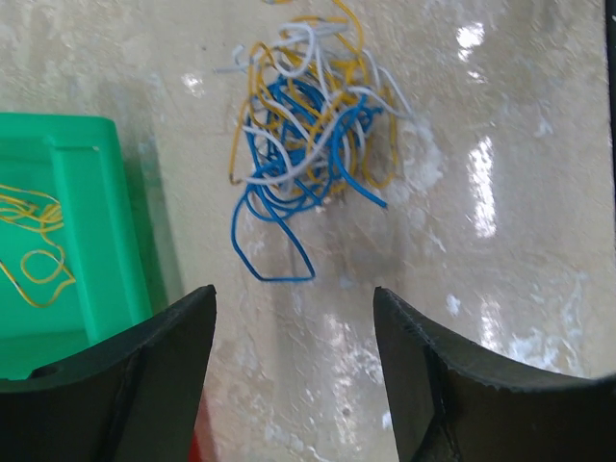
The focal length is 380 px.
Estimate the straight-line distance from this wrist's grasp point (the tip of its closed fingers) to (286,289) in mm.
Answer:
52

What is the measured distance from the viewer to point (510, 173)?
171mm

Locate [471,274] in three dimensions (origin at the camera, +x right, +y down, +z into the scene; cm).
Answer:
(7.5, 2.0, 17.9)

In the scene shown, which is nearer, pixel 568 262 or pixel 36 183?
pixel 568 262

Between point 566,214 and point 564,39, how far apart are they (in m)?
0.076

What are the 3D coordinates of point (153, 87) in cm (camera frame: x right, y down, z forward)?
(-8.8, -8.0, 20.3)

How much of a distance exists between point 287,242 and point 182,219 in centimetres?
6.1

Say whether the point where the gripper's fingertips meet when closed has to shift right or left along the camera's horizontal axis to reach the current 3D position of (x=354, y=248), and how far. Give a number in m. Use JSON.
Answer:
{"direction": "right", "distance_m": 0.029}

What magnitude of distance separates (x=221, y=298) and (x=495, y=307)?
14.1 centimetres

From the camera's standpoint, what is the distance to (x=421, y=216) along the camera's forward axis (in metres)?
0.181

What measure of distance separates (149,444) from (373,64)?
165 millimetres

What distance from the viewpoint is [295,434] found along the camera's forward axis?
20.8cm

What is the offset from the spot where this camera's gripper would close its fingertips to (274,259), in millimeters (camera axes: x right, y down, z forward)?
(-13, -11, 51)

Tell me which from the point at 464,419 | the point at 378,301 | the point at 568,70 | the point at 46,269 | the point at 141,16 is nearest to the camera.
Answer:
the point at 464,419

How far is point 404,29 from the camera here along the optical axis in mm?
174

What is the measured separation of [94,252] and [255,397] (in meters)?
0.114

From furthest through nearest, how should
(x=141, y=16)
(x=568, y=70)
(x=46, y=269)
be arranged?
1. (x=46, y=269)
2. (x=141, y=16)
3. (x=568, y=70)

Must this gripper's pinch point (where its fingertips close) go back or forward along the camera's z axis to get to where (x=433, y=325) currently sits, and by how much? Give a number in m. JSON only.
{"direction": "back", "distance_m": 0.046}

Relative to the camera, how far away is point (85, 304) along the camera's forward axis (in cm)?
17.1

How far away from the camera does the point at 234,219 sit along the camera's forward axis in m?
0.189

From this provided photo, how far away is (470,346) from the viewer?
8.8 centimetres

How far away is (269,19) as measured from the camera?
186 mm

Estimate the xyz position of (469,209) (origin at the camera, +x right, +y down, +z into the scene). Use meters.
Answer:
(0.073, -0.012, 0.176)

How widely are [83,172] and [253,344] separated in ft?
0.396

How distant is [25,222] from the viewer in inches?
8.76

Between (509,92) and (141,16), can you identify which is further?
(141,16)

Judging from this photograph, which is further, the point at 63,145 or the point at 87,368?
the point at 63,145
